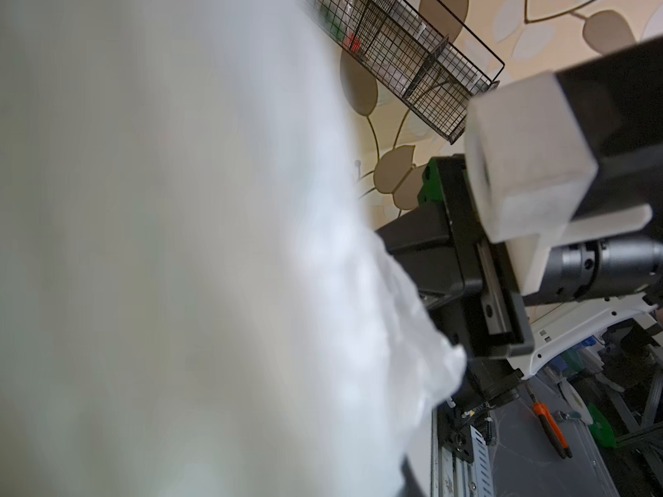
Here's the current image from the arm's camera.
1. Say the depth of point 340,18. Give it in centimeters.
45.6 centimeters
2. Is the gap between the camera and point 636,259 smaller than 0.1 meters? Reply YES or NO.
NO
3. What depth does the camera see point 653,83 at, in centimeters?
5.6 centimeters
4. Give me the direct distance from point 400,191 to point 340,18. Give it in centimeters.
36.9 centimeters
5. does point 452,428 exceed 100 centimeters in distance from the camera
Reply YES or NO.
NO
